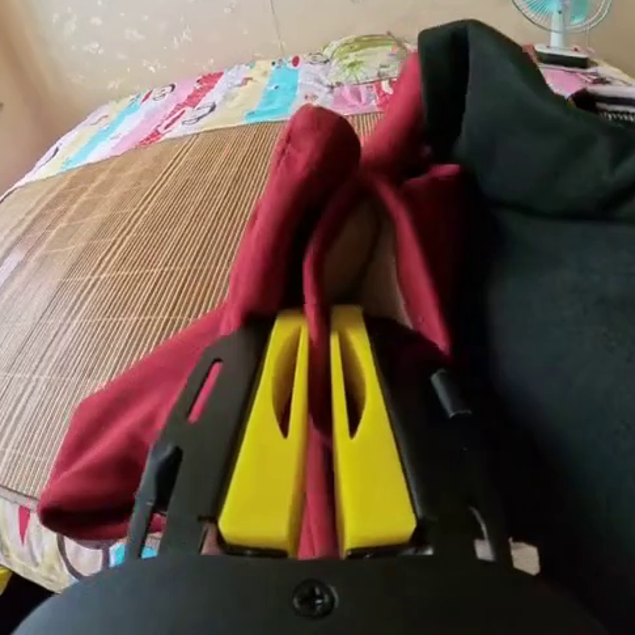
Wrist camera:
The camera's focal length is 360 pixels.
Operator: depth from camera for the spot at pixel [22, 498]
Robot: Its depth is about 289mm.
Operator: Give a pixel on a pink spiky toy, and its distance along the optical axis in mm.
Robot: No pink spiky toy in view, so I can't say.
Operator: Determine the distance from the spot at pixel [237, 481] to the spot at pixel [41, 142].
Robot: Just about 2531mm.
